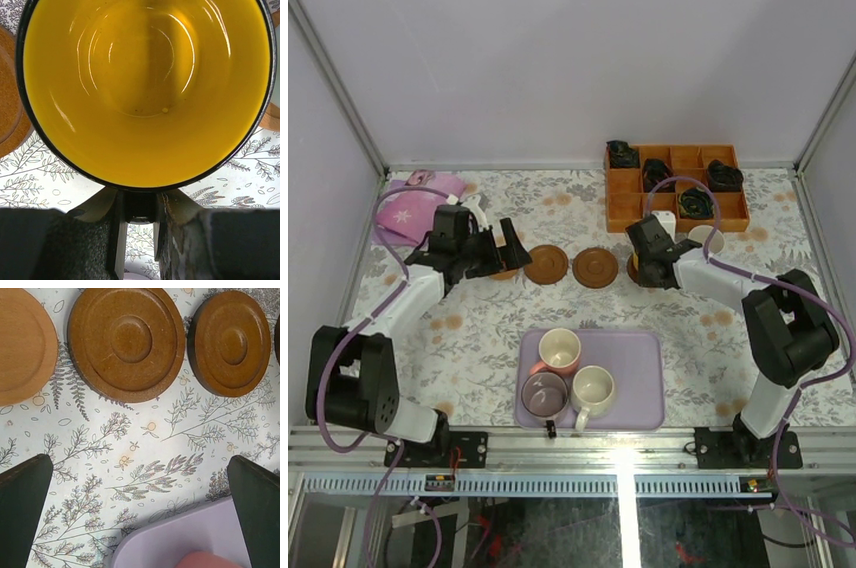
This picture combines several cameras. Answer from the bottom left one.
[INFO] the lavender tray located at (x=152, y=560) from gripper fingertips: 0.190 m
